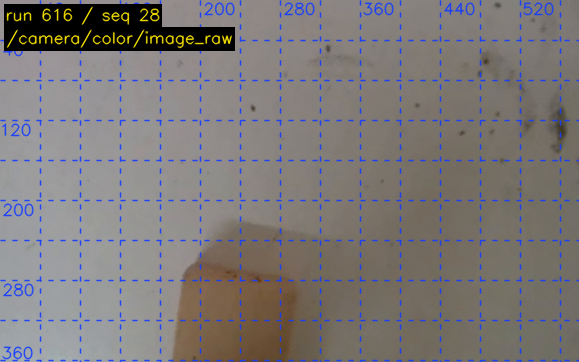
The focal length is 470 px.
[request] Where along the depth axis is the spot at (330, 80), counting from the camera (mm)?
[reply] about 121 mm
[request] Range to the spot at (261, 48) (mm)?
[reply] about 119 mm
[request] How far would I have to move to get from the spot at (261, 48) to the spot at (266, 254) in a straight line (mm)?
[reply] about 48 mm
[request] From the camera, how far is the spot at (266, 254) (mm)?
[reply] about 119 mm
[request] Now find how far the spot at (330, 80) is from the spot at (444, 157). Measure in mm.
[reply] about 34 mm
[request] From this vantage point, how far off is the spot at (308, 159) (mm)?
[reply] about 120 mm
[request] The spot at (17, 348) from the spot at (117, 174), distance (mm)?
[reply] about 50 mm
